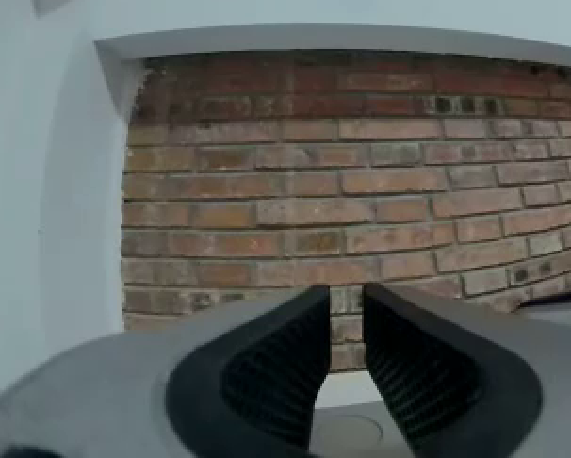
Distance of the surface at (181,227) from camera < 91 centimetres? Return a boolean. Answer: true
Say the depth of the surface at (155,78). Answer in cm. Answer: 59.6
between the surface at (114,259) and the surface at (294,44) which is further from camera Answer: surface at (114,259)
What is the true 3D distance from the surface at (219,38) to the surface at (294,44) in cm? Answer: 15.3
